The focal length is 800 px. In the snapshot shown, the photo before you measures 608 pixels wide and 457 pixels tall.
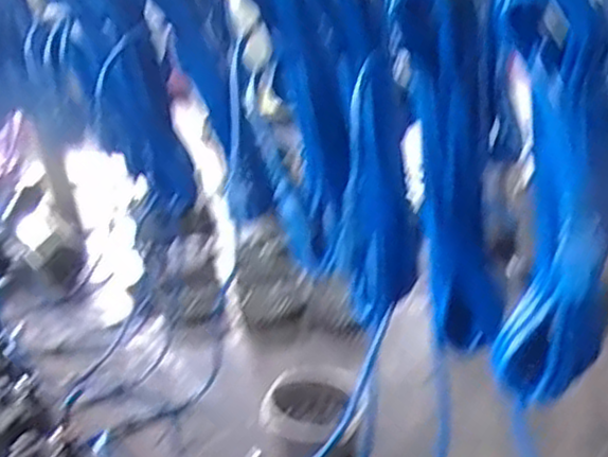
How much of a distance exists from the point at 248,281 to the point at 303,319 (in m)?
0.187

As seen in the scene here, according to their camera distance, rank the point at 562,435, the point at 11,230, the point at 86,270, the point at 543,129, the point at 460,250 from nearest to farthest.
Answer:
1. the point at 543,129
2. the point at 460,250
3. the point at 562,435
4. the point at 86,270
5. the point at 11,230

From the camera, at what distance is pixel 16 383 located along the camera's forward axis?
2.988ft

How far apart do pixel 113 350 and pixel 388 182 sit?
2.843 ft

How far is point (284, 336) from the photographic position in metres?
1.415

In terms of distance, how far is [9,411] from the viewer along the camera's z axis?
2.964 ft

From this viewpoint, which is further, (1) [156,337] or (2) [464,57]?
(1) [156,337]

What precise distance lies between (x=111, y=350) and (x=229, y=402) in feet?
1.048

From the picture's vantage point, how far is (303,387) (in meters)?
1.148

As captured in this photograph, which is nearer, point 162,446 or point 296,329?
point 162,446

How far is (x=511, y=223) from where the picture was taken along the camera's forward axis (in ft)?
2.083

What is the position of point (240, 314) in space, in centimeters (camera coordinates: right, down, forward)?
(-11.9, 16.2, 151.6)

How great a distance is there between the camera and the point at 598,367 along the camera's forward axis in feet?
3.483

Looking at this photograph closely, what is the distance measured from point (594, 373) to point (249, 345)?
0.579 meters

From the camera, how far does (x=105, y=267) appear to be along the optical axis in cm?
171.4

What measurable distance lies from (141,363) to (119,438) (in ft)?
0.754

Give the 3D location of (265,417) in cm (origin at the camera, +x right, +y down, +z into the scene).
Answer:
(-5.5, 26.6, 113.7)

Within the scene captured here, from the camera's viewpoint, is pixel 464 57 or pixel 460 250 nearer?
pixel 464 57

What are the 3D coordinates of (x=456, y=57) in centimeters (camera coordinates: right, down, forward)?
(10.8, -12.2, 57.5)

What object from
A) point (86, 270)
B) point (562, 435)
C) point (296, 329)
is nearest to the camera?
point (562, 435)

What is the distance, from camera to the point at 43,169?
189.3cm

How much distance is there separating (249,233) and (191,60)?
2.415 ft

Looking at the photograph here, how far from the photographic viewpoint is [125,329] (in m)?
1.497
